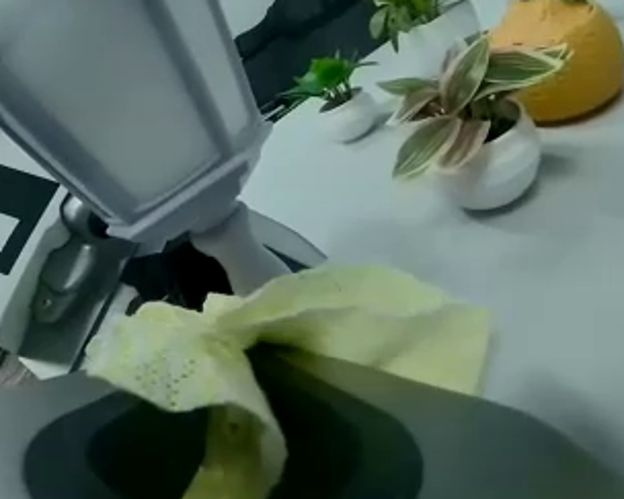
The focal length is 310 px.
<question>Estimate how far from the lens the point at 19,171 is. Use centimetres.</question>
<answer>9.9 centimetres</answer>
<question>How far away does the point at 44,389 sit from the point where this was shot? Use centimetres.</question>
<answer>5.8 centimetres</answer>
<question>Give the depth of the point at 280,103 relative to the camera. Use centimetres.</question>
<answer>103.8 centimetres</answer>
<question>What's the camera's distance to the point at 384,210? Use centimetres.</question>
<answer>22.1 centimetres</answer>
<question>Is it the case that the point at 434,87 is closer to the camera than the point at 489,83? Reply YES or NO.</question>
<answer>NO</answer>
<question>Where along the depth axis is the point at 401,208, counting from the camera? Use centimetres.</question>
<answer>21.3 centimetres</answer>
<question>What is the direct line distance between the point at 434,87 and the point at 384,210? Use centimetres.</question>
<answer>9.3 centimetres</answer>
